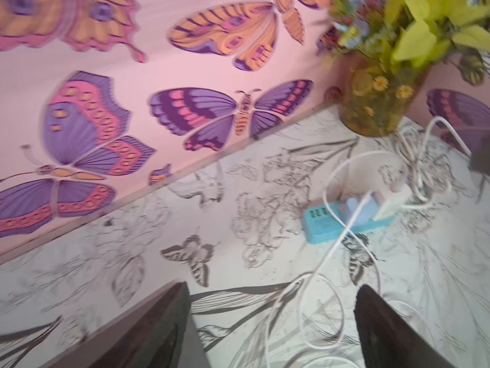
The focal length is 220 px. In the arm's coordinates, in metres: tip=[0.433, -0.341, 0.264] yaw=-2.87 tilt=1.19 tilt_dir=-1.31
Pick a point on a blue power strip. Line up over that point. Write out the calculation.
Blue power strip: at (323, 229)
Going straight down, the gripper lands at: (270, 351)
Error right in the image ~ 0.083 m
Error up in the image ~ 0.142 m
Image right, in the arm's axes = (cos(yaw), sin(yaw)) = (cos(-2.87), sin(-2.87)) = (-0.963, -0.268)
Image up, in the arm's axes = (-sin(yaw), cos(yaw)) = (0.268, -0.963)
Move = error right * image right + error up * image up = 0.083 * (-0.963, -0.268) + 0.142 * (0.268, -0.963) = (-0.042, -0.159) m
New position = tip + move = (0.433, -0.341) + (-0.042, -0.159) = (0.391, -0.500) m
Distance to move = sqrt((-0.042)**2 + (-0.159)**2) = 0.164 m
Lined up before the move (within 0.02 m)? 0.164 >= 0.02, so no
